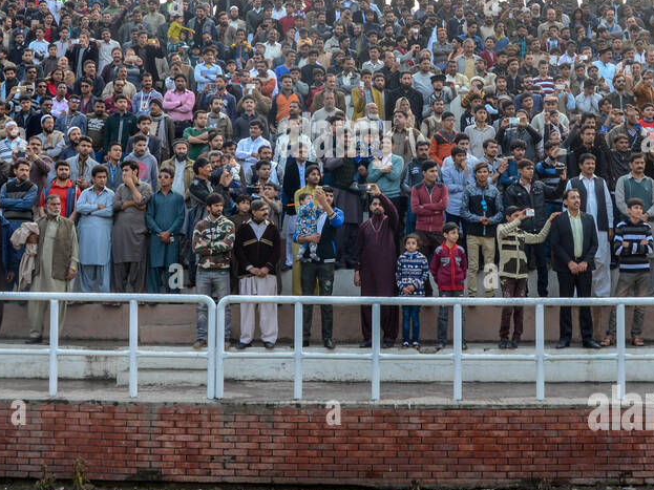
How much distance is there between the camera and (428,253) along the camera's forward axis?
11.7 meters

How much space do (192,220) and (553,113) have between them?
5172 mm

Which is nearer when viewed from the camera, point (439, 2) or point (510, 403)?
point (510, 403)

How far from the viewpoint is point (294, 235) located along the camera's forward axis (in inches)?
454

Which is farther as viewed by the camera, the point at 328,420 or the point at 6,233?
the point at 6,233

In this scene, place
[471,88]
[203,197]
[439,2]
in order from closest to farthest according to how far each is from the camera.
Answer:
[203,197] → [471,88] → [439,2]

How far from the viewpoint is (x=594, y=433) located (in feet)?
29.2

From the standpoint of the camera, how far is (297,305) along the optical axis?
29.6 ft

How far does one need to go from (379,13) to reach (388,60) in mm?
4945

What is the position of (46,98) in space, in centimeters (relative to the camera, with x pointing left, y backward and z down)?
(404, -1512, -212)

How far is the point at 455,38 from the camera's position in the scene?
63.3 ft

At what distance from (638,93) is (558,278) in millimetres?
5143

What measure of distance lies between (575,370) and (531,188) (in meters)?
2.36

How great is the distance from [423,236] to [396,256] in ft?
1.58

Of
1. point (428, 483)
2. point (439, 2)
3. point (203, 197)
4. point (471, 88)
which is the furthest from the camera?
point (439, 2)

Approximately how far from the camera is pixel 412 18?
799 inches

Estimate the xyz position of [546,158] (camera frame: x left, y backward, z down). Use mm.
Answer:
(-2564, -12258, -1007)

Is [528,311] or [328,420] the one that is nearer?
[328,420]

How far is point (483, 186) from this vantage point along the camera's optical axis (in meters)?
11.6

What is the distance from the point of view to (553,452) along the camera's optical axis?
351 inches

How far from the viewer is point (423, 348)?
11174 mm

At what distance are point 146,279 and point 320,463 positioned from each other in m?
4.10

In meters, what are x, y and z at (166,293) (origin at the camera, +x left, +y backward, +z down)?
(1.81, -11.92, 0.54)
